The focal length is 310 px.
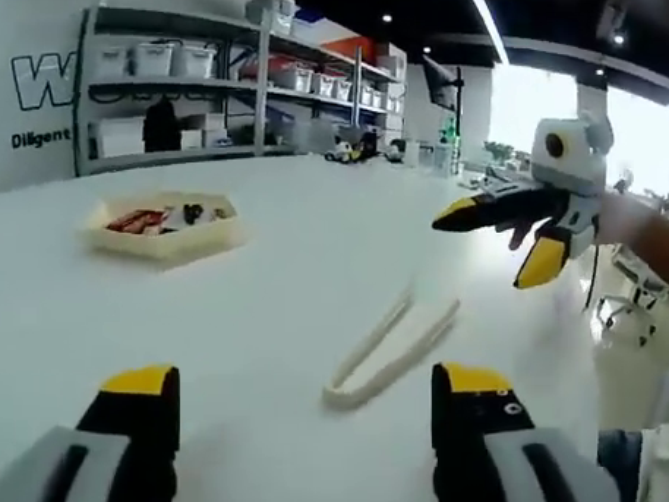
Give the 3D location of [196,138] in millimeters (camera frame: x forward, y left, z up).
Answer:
(2230, 1114, 920)

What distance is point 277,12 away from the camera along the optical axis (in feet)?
7.002

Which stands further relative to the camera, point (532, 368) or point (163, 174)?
point (163, 174)

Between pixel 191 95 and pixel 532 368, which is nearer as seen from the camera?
pixel 532 368

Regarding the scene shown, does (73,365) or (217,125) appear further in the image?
(217,125)

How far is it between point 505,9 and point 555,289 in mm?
4439

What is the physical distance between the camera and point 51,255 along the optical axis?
0.253m

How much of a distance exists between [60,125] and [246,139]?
175.4 centimetres

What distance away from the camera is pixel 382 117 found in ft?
13.606

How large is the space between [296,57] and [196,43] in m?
1.208

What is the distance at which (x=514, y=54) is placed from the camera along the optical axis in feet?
12.537

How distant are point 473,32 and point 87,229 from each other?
551.8 cm

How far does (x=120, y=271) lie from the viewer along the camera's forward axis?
255 mm

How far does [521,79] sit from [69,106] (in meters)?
6.076

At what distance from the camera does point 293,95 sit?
263.5cm

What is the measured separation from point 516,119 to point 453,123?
4.201 metres

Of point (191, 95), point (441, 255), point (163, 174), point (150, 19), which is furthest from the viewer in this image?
point (191, 95)

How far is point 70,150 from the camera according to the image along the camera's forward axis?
161.0cm

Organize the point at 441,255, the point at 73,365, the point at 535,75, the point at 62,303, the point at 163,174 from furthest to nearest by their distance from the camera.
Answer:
the point at 535,75
the point at 163,174
the point at 441,255
the point at 62,303
the point at 73,365

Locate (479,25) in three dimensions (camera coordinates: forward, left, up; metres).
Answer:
(3.446, -2.363, 3.391)

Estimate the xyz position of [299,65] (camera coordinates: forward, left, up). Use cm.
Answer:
(299.9, 35.3, 207.4)

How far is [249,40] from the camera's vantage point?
2.379m

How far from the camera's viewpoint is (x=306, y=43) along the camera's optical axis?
248.5 cm
